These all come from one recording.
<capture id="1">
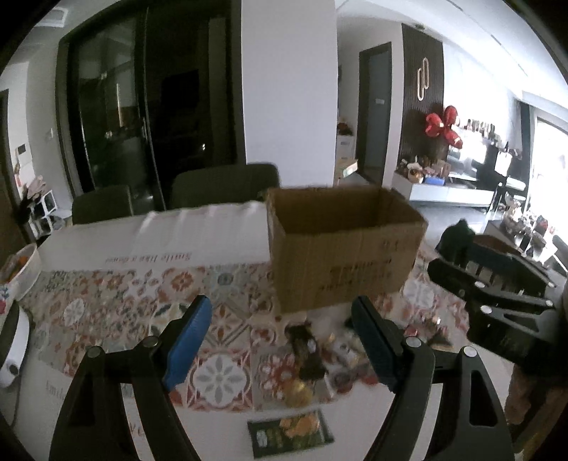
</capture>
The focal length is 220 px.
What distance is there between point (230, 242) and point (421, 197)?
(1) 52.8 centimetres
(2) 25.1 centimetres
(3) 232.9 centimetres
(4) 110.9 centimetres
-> (3)
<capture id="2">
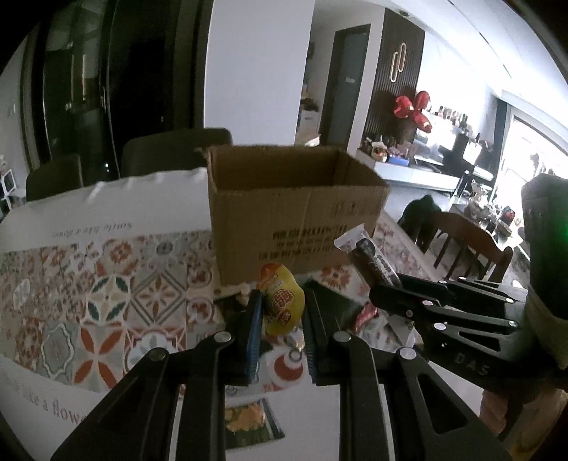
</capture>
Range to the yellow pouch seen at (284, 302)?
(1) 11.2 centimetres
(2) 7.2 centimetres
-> (1)
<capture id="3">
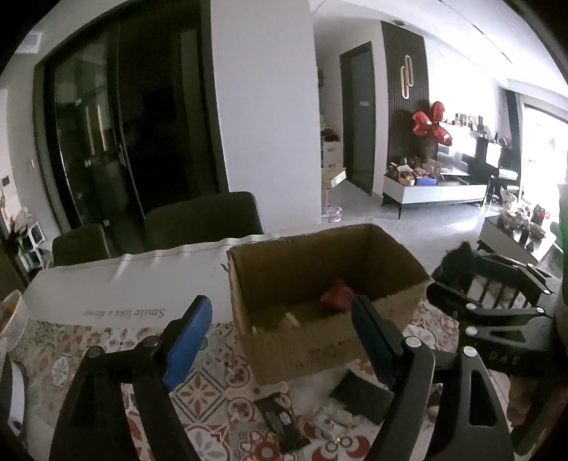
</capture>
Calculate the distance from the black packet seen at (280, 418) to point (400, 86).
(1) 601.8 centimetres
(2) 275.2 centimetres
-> (2)
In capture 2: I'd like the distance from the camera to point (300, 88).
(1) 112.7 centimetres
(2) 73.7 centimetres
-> (1)
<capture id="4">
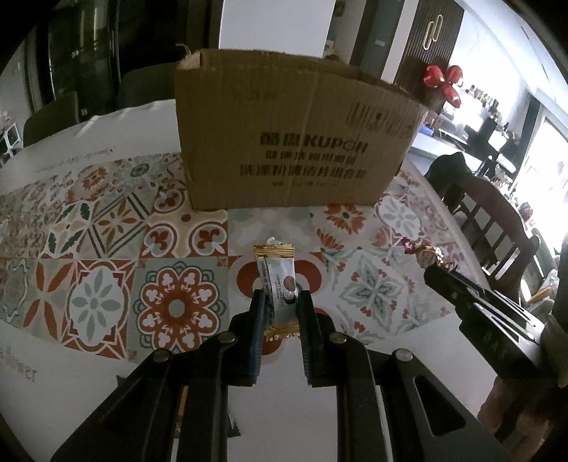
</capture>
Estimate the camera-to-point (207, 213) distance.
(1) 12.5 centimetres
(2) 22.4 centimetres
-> (2)
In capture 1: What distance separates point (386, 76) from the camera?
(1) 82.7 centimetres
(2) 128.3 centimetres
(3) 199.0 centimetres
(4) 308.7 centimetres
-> (3)
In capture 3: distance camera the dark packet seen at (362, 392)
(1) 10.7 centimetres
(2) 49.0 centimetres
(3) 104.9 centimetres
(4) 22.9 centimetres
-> (4)
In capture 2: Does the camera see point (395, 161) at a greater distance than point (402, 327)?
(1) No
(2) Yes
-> (2)
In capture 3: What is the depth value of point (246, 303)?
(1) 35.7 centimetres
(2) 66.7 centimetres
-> (1)
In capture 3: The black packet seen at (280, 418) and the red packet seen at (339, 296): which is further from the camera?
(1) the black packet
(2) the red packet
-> (2)
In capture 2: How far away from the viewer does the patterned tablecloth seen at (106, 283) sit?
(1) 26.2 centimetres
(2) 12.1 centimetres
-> (1)
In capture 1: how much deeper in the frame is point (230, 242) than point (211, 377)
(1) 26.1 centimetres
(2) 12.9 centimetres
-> (1)
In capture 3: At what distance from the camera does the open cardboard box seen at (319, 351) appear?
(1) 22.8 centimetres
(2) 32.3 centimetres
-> (1)
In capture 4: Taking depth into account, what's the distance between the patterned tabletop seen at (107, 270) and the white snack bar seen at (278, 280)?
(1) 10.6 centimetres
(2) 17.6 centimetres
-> (2)
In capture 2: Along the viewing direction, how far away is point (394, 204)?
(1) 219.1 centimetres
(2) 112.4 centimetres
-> (1)
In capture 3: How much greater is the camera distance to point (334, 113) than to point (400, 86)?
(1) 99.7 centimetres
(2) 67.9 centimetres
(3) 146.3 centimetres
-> (3)
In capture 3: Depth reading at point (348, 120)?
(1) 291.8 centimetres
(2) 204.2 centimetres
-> (1)
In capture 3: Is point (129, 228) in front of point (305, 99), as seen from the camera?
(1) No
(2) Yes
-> (1)
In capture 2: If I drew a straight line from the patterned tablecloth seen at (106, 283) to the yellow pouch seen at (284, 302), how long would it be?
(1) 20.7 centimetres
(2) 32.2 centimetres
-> (2)
